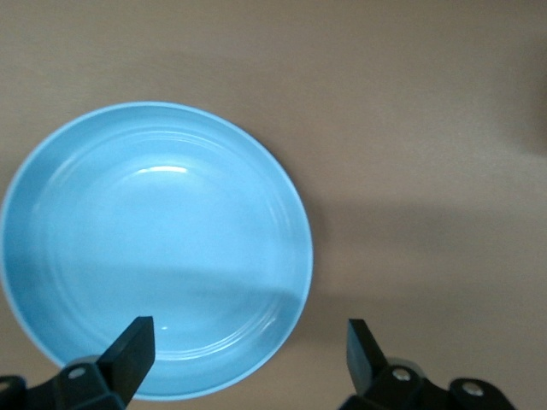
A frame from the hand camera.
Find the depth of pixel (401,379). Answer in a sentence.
The depth is 10.1 cm.
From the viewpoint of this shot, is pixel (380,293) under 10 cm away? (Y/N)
N
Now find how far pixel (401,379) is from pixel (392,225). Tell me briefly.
Looks like 14.9 cm.
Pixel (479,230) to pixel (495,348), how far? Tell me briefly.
Looks like 9.6 cm.
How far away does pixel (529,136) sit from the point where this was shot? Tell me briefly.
Around 23.1 cm.
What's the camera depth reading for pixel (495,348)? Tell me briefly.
25.4 cm, roughly.
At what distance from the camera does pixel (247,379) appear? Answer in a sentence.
I'd estimate 25.3 cm.
